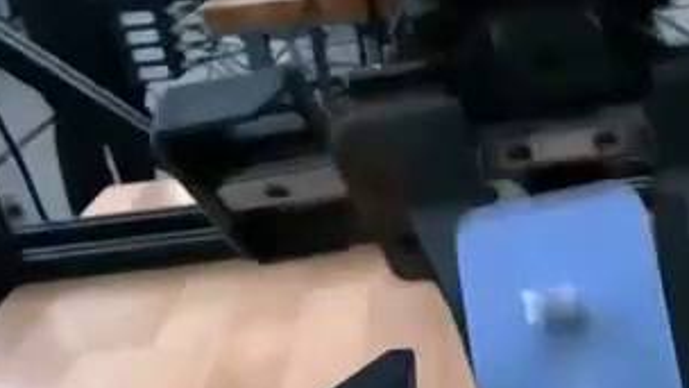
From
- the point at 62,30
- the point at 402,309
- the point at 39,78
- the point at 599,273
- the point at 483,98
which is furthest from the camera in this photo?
the point at 62,30

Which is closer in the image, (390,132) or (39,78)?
(390,132)

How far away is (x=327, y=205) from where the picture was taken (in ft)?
0.668

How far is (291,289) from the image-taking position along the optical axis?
539 millimetres

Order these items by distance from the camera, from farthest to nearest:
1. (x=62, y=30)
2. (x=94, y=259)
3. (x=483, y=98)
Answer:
(x=62, y=30)
(x=94, y=259)
(x=483, y=98)

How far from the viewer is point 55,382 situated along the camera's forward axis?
486 mm

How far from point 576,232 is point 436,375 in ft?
1.092

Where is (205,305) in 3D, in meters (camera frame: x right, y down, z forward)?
(-0.095, 0.079, 0.541)

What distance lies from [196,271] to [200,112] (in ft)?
1.423

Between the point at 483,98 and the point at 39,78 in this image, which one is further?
the point at 39,78

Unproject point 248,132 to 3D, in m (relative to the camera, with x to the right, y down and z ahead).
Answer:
(-0.020, -0.013, 0.174)

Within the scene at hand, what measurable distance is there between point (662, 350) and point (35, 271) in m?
0.601

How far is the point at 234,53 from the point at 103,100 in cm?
148.4

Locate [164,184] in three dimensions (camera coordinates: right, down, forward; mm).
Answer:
(-170, -7, 770)

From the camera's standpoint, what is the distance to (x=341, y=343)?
463 mm

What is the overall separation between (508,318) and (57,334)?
1.637 ft

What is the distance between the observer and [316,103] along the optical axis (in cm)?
18.2

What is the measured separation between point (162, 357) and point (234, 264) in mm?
116

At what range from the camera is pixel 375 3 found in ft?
5.685

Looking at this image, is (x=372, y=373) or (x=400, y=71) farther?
(x=400, y=71)

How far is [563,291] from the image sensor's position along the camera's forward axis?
93mm

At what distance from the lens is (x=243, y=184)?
189 mm

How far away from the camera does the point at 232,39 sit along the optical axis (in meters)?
1.965
